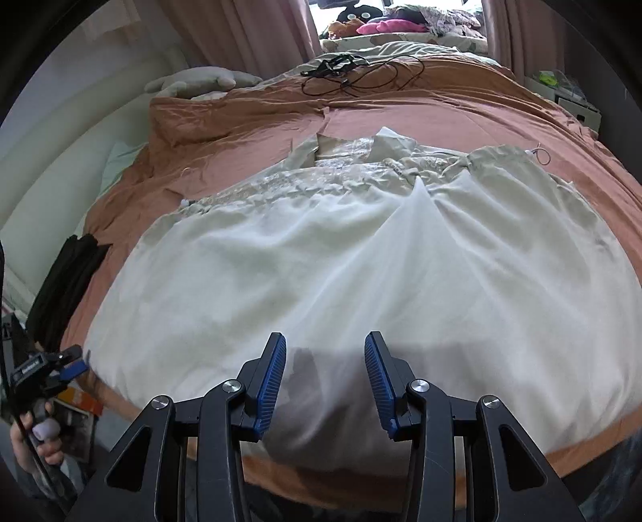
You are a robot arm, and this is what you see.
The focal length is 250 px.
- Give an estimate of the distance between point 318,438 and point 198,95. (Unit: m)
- 1.349 meters.
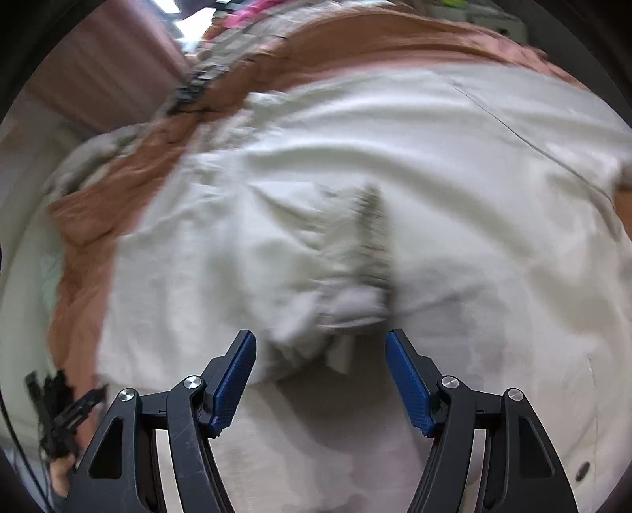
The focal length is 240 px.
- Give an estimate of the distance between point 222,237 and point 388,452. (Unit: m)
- 0.250 meters.
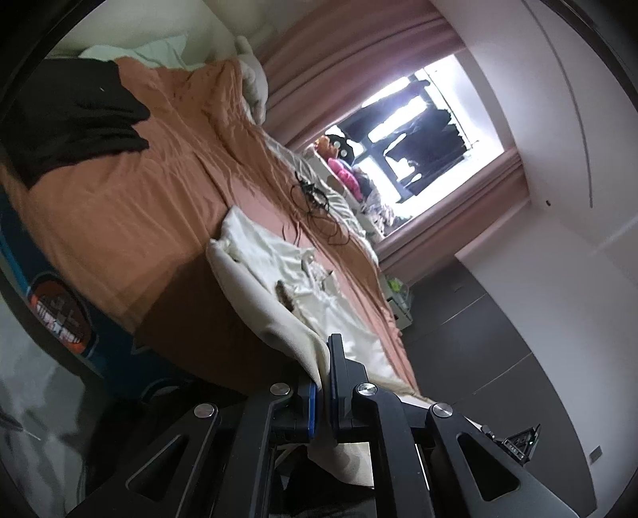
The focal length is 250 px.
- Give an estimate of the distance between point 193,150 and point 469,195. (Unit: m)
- 2.301 meters.
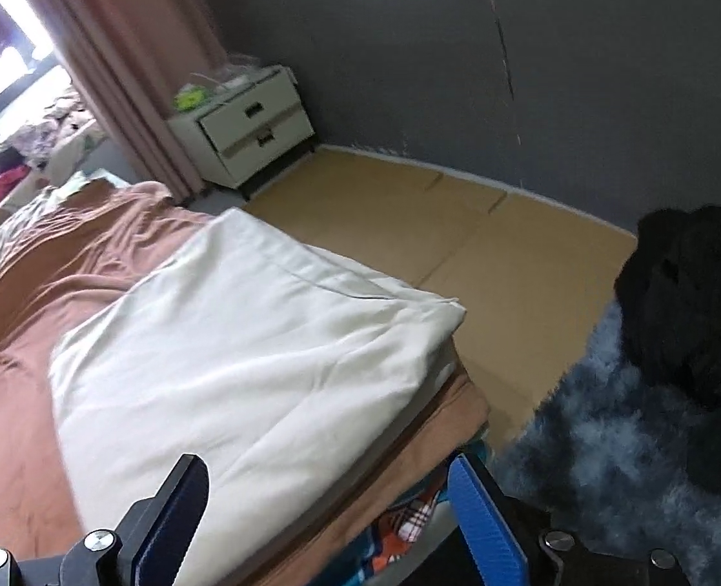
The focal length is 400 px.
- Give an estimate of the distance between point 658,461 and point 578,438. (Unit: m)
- 0.175 meters.
